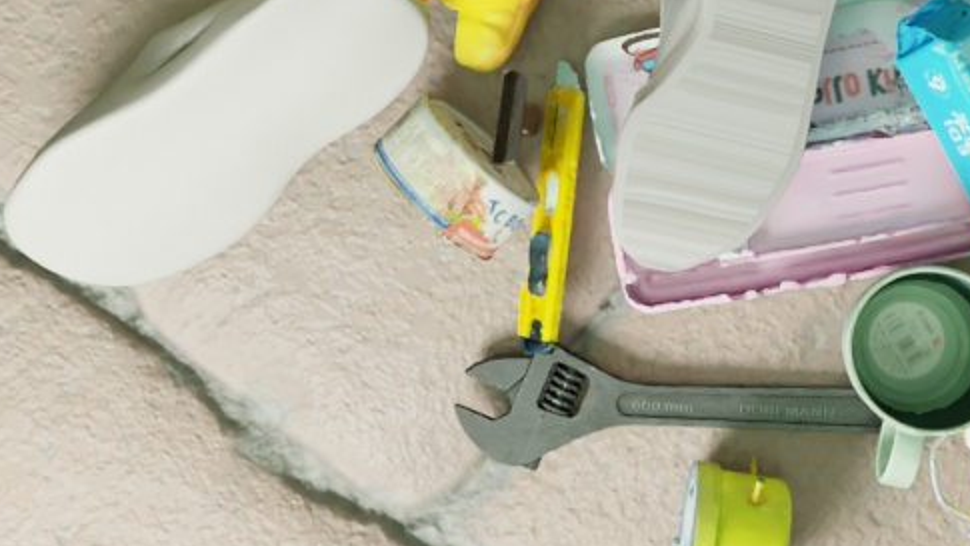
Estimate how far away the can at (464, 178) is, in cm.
95.7
